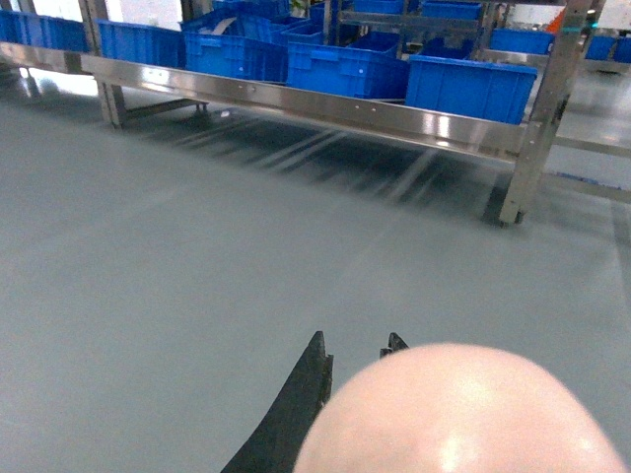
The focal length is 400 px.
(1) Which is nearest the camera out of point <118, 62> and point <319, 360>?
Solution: Point <319, 360>.
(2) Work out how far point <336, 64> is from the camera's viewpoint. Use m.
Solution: 1.33 m.
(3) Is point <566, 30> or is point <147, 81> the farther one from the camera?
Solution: Point <147, 81>.
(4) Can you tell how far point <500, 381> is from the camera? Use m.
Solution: 0.07 m.
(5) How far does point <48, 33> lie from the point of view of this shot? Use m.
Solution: 1.86 m.
